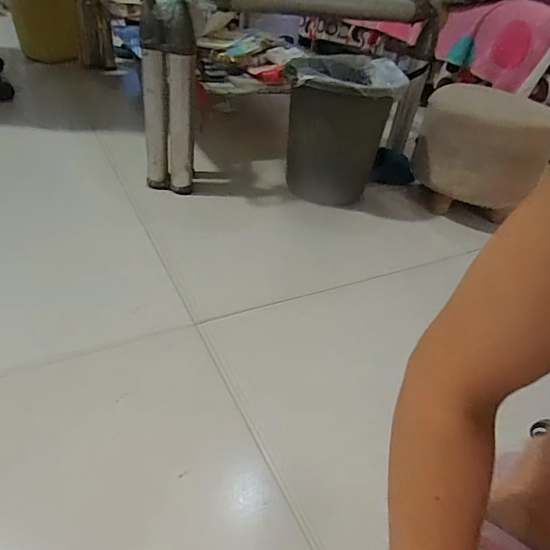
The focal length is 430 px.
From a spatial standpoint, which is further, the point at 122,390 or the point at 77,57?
the point at 77,57

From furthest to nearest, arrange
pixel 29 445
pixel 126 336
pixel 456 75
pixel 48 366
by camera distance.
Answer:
pixel 456 75
pixel 126 336
pixel 48 366
pixel 29 445

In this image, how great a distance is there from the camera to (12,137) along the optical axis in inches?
47.04

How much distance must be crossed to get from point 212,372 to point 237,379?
0.037 m

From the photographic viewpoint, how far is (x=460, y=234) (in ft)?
3.141

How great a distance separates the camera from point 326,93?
2.896 feet

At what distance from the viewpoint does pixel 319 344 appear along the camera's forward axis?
0.679 metres

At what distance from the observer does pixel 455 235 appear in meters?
0.958

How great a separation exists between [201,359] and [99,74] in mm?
1876

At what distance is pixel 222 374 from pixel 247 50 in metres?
1.123

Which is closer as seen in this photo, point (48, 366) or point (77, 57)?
point (48, 366)

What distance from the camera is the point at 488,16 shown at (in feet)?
5.020

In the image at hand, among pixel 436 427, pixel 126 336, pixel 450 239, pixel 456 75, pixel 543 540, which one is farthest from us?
pixel 456 75

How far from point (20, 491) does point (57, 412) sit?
9.0cm

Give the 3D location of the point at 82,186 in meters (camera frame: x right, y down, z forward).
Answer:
(-0.436, -0.199, 0.978)

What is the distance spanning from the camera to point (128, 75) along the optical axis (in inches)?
79.67

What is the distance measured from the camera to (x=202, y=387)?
60.0 cm

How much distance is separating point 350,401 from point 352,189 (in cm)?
63.2

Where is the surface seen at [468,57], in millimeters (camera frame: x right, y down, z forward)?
(705, -793, 1576)

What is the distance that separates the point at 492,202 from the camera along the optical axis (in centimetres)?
95.9

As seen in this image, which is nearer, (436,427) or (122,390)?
(436,427)

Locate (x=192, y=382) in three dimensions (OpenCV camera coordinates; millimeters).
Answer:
(-114, 149, 602)

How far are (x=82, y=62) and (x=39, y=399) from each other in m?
1.876
